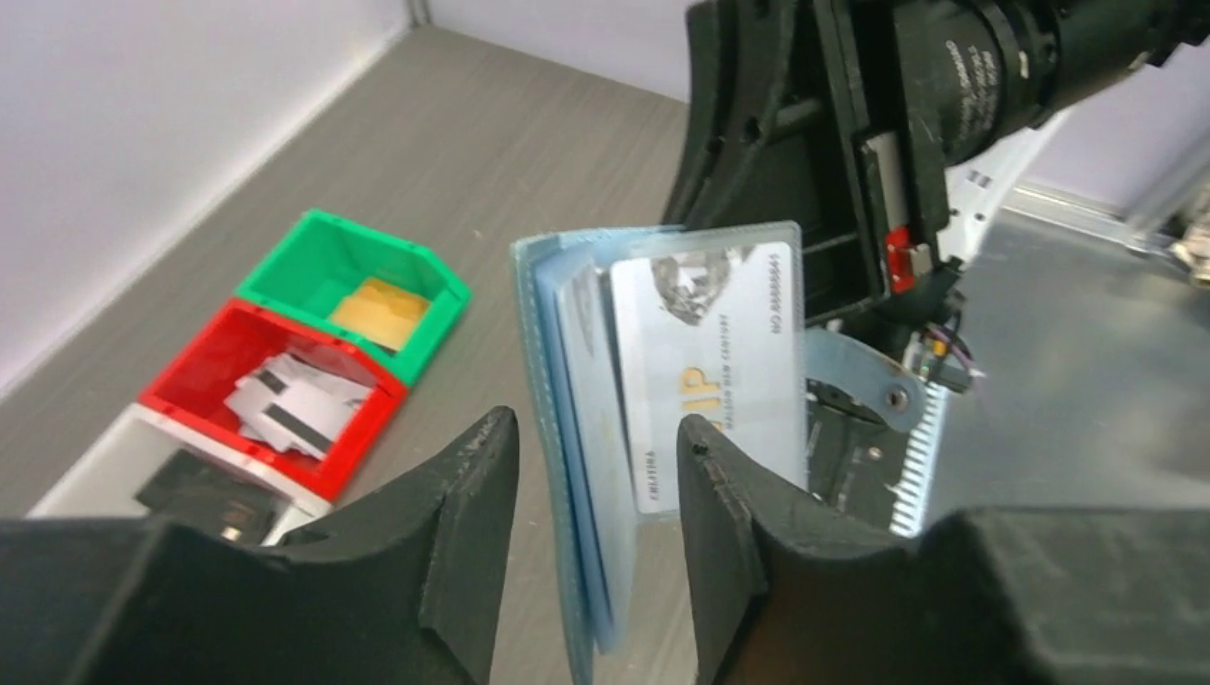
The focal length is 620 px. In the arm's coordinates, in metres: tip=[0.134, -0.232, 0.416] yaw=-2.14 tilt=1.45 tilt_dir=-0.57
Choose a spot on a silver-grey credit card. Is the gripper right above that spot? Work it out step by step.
Silver-grey credit card: pixel (708, 368)
Where the gripper would land: (594, 429)
Error right in the picture ≈ 0.033 m
Error up in the picture ≈ 0.027 m
Picture right, in the arm's axes = (cos(yaw), sin(yaw)) = (cos(-2.14), sin(-2.14)) = (-0.539, -0.842)
Picture up, in the arm's axes = (-sin(yaw), cos(yaw)) = (0.842, -0.539)
Move = error right × picture right + error up × picture up = 0.033 × (-0.539, -0.842) + 0.027 × (0.842, -0.539) = (0.005, -0.042) m
Target = tip + move = (0.134, -0.232) + (0.005, -0.042) = (0.139, -0.274) m
Distance to move = √(0.005² + (-0.042)²) = 0.042 m
Lined up (within 0.02 m)? 0.042 ≥ 0.02, so no
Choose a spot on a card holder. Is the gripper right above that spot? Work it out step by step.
Card holder: pixel (578, 478)
Where the gripper would land: (594, 429)
Error right in the picture ≈ -0.004 m
Error up in the picture ≈ -0.011 m
Picture right, in the arm's axes = (cos(yaw), sin(yaw)) = (cos(-2.14), sin(-2.14)) = (-0.539, -0.842)
Picture up, in the arm's axes = (-sin(yaw), cos(yaw)) = (0.842, -0.539)
Move = error right × picture right + error up × picture up = -0.004 × (-0.539, -0.842) + (-0.011) × (0.842, -0.539) = (-0.007, 0.009) m
Target = tip + move = (0.134, -0.232) + (-0.007, 0.009) = (0.127, -0.223) m
Distance to move = √((-0.007)² + 0.009²) = 0.011 m
Lined up (within 0.02 m)? 0.011 < 0.02, so yes
